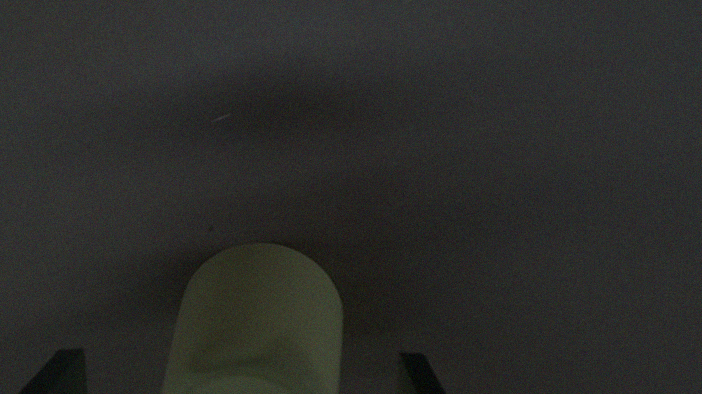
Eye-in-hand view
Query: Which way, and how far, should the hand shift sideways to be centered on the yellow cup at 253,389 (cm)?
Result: For the yellow cup at 253,389: 0.2 centimetres right.
